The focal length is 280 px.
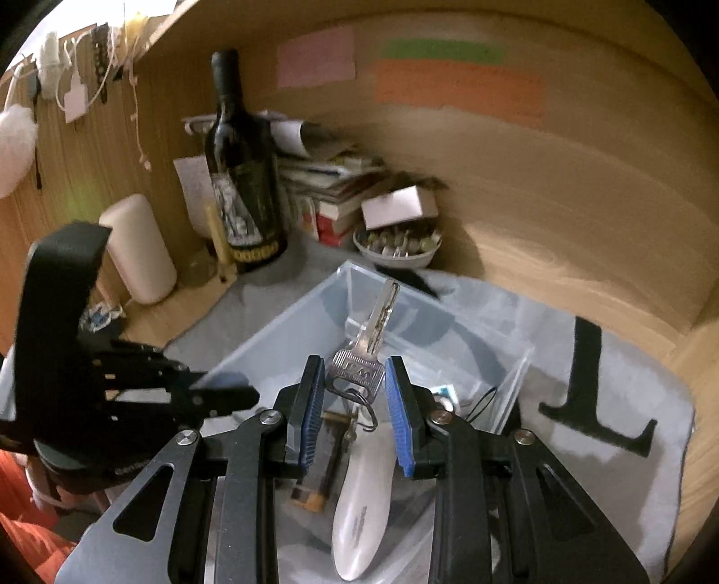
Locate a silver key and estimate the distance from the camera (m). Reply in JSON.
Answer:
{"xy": [369, 355], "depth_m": 0.128}

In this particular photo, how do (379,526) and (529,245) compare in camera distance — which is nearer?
(379,526)

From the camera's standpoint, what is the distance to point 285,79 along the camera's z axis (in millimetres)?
331

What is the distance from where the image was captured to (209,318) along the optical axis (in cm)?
29.3

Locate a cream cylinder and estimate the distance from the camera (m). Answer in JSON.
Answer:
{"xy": [139, 247], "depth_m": 0.276}

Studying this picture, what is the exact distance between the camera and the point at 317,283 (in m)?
0.320

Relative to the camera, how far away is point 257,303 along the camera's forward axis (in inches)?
11.96

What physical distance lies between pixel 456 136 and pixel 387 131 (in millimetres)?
92

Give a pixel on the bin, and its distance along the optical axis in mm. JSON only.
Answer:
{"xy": [279, 324], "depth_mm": 187}

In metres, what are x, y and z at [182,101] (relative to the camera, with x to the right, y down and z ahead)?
(-0.255, -0.297, 0.280)

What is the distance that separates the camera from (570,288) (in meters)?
0.271

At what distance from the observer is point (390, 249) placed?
299 mm

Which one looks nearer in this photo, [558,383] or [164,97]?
[558,383]

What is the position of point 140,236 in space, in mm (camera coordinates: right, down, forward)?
(-269, -78, 272)

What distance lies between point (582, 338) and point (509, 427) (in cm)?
15.1

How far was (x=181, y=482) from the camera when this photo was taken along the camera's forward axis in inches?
1.86

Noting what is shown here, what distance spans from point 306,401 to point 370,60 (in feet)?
1.234

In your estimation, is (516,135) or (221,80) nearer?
(221,80)

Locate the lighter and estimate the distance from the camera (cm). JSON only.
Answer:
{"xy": [315, 485], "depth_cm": 16.0}

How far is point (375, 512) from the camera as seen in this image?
0.419 ft

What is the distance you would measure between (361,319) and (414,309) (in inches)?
2.53
